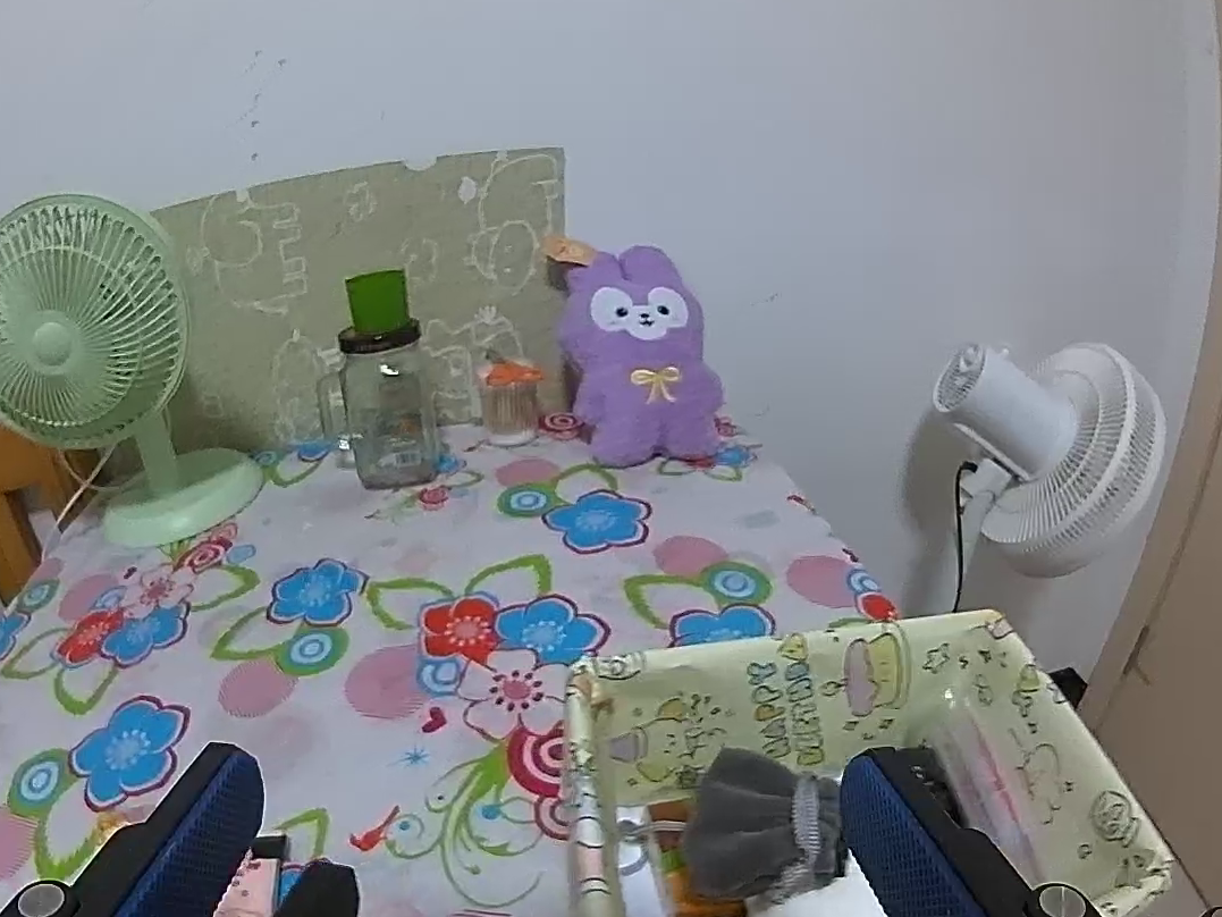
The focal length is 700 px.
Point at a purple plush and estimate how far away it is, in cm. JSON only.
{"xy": [633, 326], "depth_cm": 60.0}
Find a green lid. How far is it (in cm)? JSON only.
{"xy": [374, 295], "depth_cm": 53.5}
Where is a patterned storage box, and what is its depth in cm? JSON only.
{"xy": [810, 699], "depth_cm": 27.2}
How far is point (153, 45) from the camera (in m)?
0.47
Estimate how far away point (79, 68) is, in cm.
46.1
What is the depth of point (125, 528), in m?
0.56
